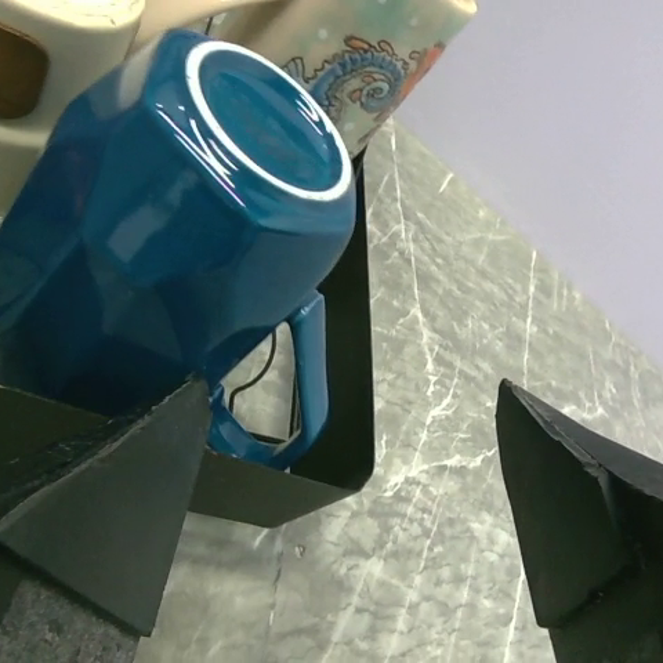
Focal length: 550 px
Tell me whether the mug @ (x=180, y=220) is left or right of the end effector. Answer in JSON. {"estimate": "left"}
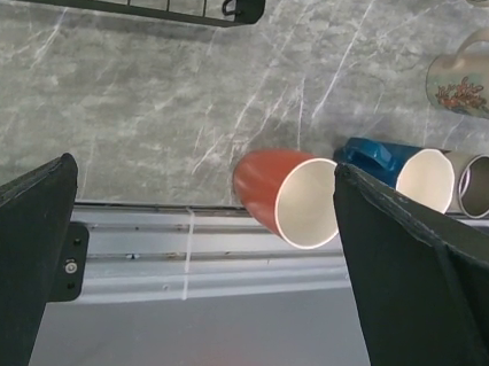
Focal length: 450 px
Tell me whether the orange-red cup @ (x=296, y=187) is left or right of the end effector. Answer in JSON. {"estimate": "right"}
